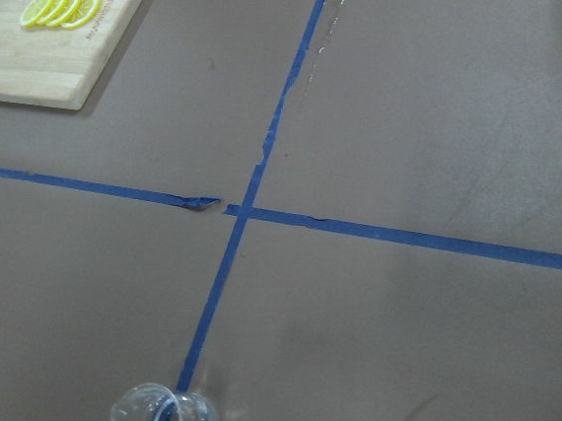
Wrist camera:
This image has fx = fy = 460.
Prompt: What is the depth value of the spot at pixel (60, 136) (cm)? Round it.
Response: 50 cm

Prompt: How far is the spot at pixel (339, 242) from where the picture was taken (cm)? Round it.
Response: 34 cm

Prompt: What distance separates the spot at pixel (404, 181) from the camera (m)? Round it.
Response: 0.35 m

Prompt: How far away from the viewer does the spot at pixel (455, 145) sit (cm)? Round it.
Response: 35 cm

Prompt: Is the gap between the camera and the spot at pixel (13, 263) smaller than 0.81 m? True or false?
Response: true

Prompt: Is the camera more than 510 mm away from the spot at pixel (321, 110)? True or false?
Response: false

